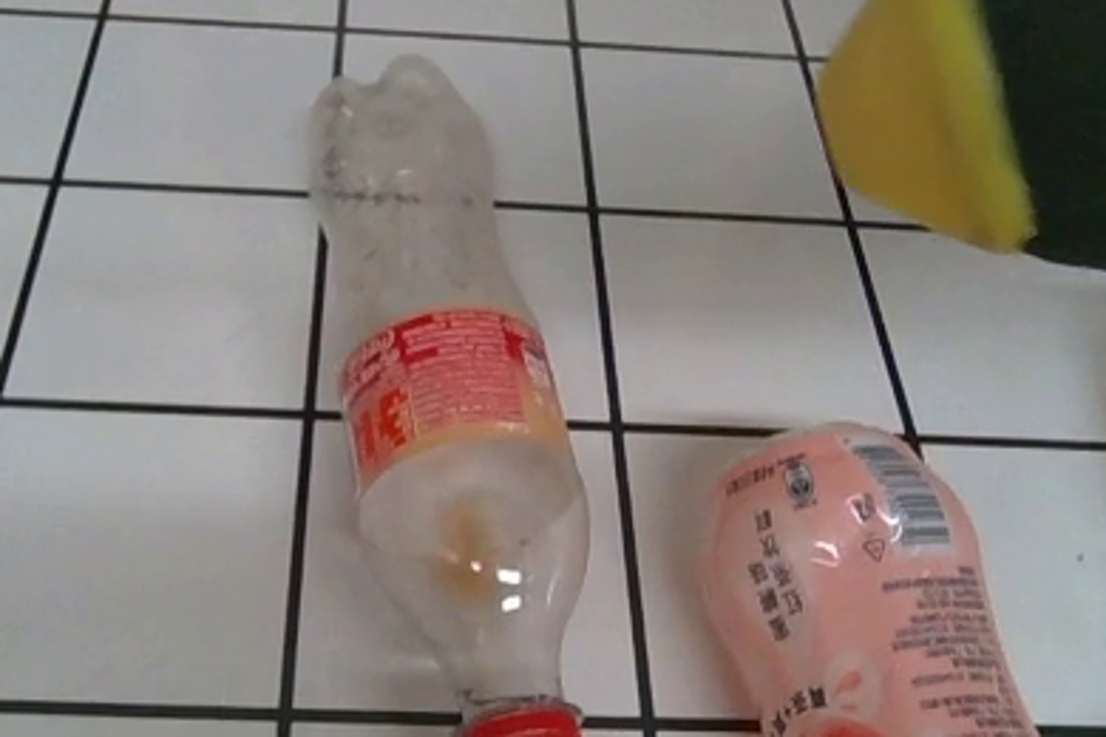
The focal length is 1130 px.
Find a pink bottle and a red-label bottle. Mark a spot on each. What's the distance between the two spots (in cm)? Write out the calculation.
Pink bottle: at (863, 636), depth ≈ 26.5 cm
Red-label bottle: at (452, 466), depth ≈ 28.4 cm
Difference in the image plane ≈ 10.5 cm
Depth difference = 28.4 - 26.5 = 1.9 cm
Straight-line distance = √(difference in the image plane² + depth difference²) = √(10.5² + 1.9²) = 10.7 cm
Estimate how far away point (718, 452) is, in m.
0.36
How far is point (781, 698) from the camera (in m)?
0.28
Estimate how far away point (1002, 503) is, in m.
0.36
